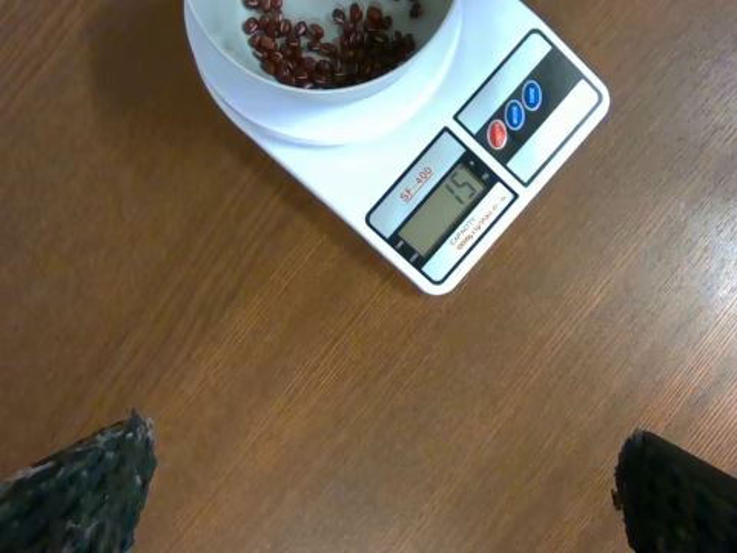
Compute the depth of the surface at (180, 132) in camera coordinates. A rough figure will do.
Roughly 30 cm from the viewpoint.
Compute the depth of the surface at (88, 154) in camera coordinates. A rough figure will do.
Roughly 30 cm from the viewpoint.
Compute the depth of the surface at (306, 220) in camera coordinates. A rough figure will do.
Roughly 29 cm from the viewpoint.
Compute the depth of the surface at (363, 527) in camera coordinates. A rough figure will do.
Roughly 29 cm from the viewpoint.
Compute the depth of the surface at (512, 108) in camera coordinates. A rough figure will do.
Roughly 27 cm from the viewpoint.
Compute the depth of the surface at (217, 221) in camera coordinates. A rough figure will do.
Roughly 30 cm from the viewpoint.
